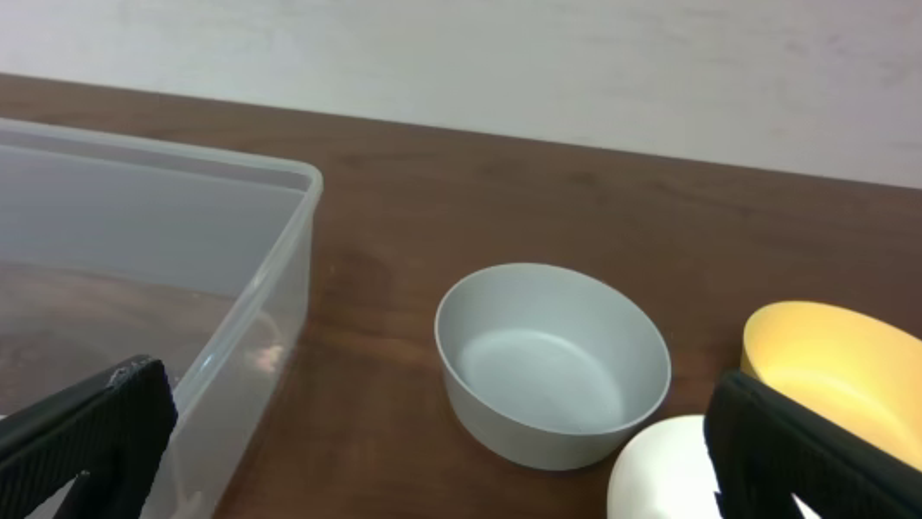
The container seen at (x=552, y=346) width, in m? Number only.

0.116

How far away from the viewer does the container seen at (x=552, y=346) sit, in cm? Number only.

34.4

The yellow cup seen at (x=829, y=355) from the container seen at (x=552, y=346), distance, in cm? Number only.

16.2

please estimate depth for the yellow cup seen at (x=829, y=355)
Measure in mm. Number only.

329

